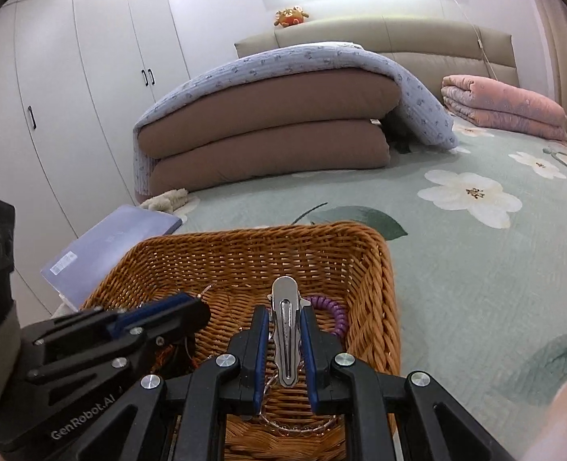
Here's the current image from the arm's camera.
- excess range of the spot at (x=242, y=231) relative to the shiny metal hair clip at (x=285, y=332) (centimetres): 10.8
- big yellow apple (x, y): not in this picture
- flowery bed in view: yes
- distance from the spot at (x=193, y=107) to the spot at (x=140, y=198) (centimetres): 35.3
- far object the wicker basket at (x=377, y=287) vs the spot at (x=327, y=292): spot at (x=327, y=292)
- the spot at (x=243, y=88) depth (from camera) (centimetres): 45.1
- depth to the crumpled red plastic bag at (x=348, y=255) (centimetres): crumpled red plastic bag not found
